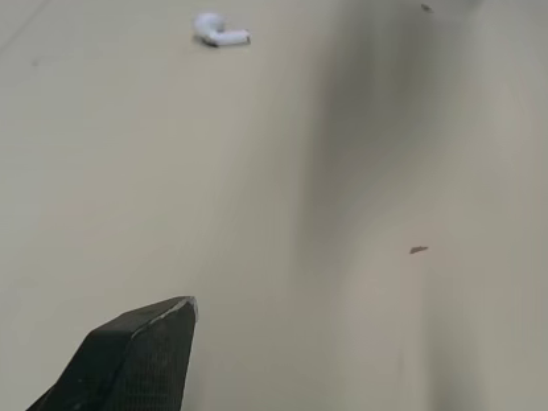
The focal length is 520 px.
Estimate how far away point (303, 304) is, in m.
0.183
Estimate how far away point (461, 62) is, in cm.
26.5
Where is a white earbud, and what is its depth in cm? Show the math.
Location: (209, 25)
Endpoints: (194, 19), (238, 44)
Size in pixels = sqrt((238 - 194)^2 + (44 - 19)^2) = 51 px
Real size: about 2.8 cm
Distance = focal length * real size / size in pixels = 520 * 2.8 / 51 = 28.5 cm
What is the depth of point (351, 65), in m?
0.268
